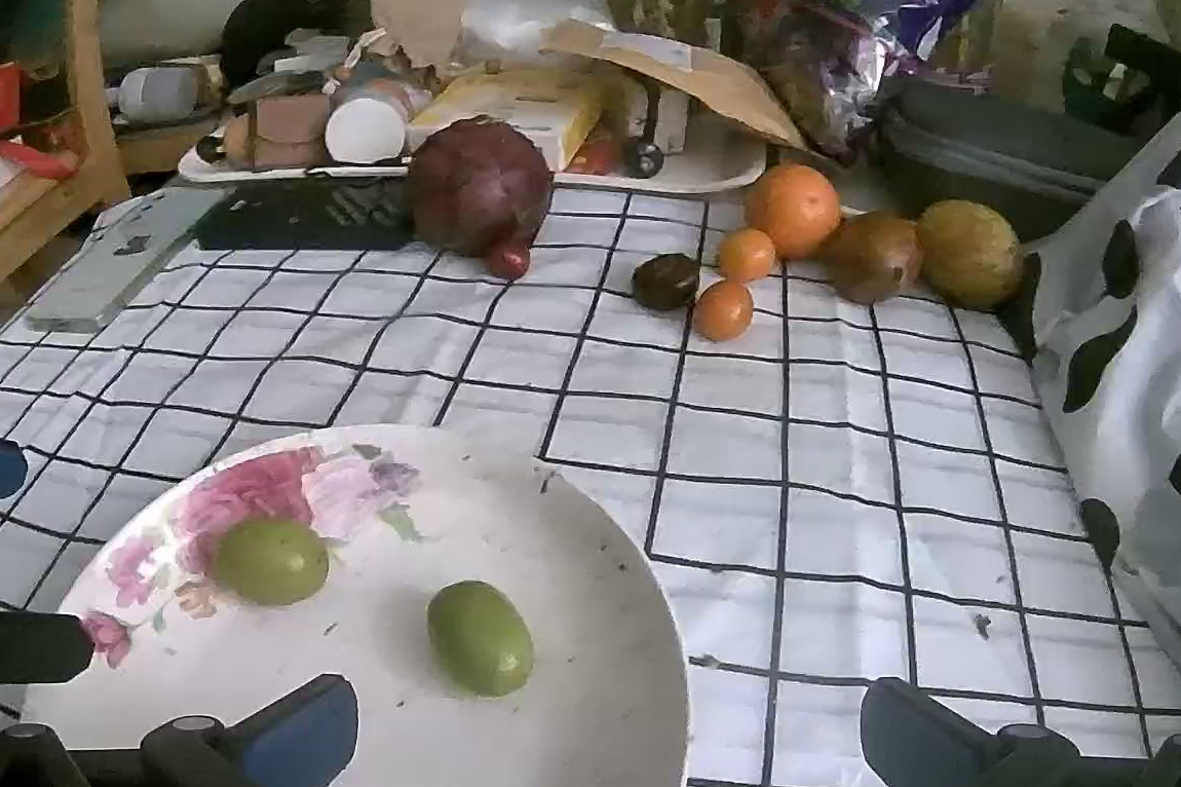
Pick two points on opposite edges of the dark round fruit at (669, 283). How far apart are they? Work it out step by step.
Real size ≈ 3.4 cm
Edges: (630, 283), (699, 283)
Size in pixels = 699 - 630 = 69 px
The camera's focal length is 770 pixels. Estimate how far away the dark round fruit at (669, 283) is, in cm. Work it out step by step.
Distance = focal length × real size / size in pixels = 770 × 3.4 / 69 = 37.9 cm
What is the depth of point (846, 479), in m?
0.290
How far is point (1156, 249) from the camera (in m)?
0.284
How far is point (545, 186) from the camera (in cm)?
37.8
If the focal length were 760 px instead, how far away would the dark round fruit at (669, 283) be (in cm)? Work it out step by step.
Distance = focal length × real size / size in pixels = 760 × 3.4 / 69 = 37.4 cm
